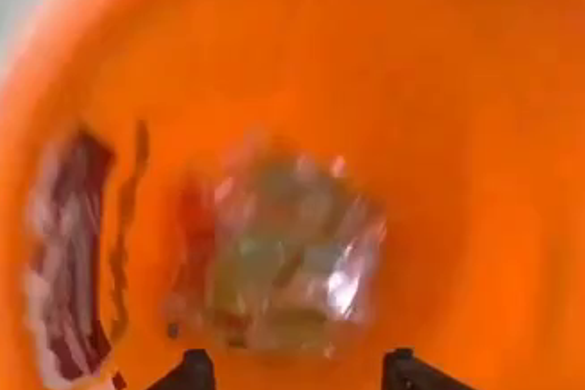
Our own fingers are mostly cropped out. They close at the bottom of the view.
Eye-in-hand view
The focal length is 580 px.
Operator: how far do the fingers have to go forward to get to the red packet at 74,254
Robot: Roughly 4.1 cm ahead of the tips.
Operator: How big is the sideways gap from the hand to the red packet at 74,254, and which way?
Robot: From here, 5.4 cm left.
